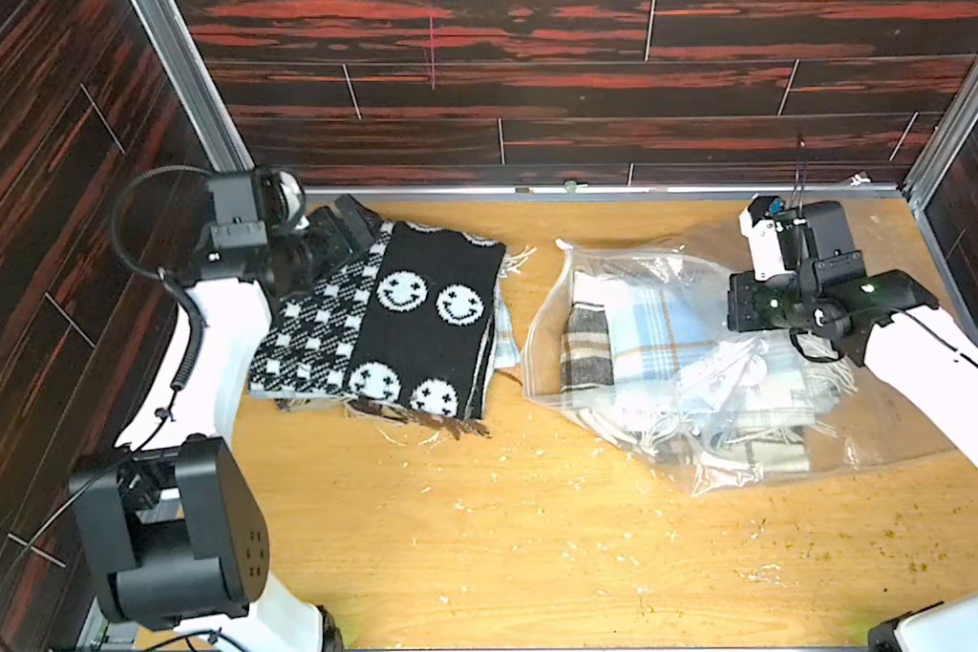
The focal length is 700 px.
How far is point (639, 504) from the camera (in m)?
0.886
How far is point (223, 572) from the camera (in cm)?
45.9
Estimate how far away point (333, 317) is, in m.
0.925
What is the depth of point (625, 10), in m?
0.973
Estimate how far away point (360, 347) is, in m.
0.910
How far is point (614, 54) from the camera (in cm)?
102.4
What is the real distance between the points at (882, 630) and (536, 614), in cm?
36.7
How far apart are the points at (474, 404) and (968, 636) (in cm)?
57.5
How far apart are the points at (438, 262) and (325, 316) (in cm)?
18.8
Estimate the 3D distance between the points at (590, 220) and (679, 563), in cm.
56.3
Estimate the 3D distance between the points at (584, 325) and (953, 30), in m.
0.680
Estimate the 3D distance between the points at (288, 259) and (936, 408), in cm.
57.8
